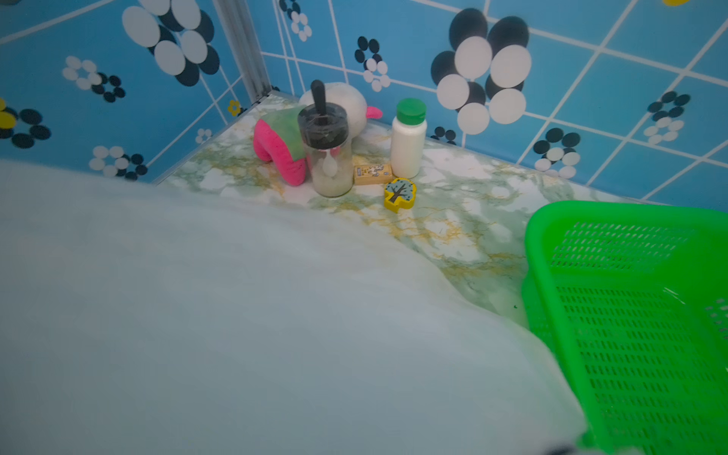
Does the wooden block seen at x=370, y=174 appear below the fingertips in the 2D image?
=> No.
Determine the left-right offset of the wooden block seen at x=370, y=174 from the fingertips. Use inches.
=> Looks like 0.6in to the left.
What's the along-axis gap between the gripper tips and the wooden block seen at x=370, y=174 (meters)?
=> The wooden block seen at x=370, y=174: 0.332m.
